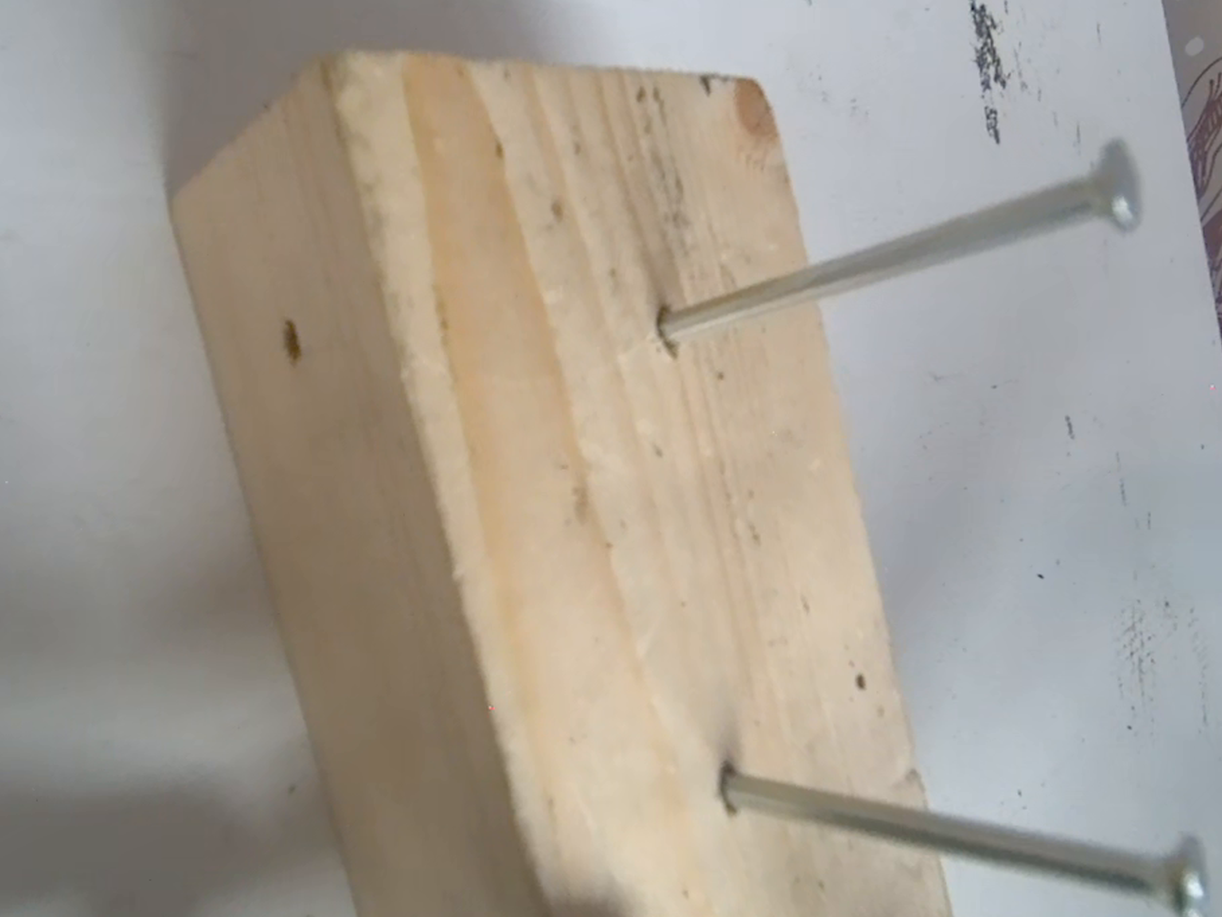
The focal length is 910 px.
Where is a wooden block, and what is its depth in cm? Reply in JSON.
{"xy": [554, 510], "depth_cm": 9.5}
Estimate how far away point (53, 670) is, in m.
0.099
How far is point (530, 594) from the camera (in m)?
0.091
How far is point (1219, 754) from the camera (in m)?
0.406
